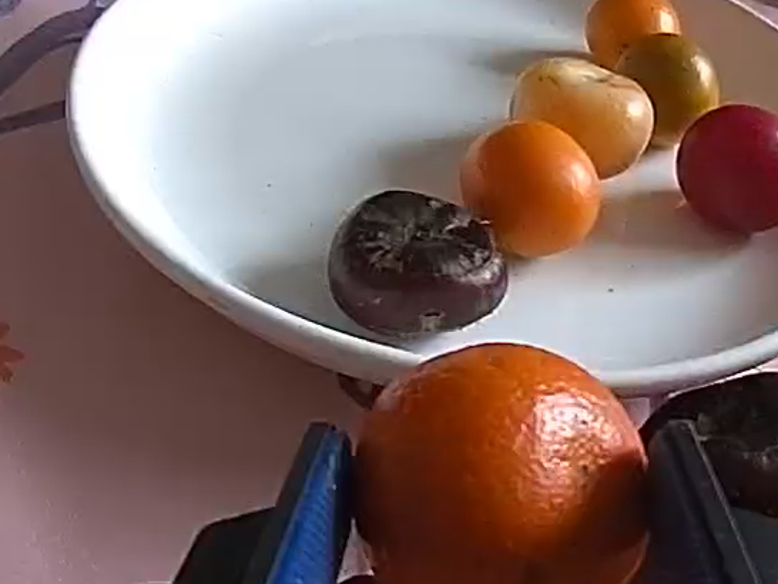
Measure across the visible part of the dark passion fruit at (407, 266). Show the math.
True span ≈ 4.2 cm
Edges: (335, 303), (488, 226)
Span in pixels = √((488 - 335)² + (303 - 226)²) = 171 px
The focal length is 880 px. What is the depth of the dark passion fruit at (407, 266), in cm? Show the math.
Depth = focal length · true span / span in pixels = 880 · 4.2 / 171 = 21.6 cm
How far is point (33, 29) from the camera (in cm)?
30.4
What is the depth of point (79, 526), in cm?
16.6
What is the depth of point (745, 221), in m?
0.25
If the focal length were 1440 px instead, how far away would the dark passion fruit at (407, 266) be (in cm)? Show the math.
Depth = focal length · true span / span in pixels = 1440 · 4.2 / 171 = 35.4 cm
